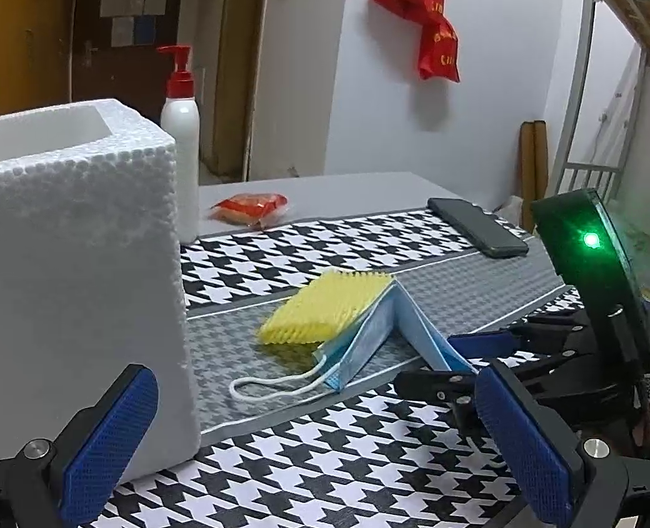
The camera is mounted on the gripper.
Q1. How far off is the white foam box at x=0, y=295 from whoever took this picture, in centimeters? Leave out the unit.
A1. 8.6

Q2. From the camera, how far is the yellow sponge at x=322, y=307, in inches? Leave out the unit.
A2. 10.5

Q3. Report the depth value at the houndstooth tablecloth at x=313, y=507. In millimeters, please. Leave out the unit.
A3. 167

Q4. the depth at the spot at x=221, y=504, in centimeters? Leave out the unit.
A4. 16.1

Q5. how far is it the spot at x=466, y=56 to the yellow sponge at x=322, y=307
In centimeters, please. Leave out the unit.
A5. 178.7

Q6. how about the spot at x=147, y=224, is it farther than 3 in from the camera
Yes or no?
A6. Yes

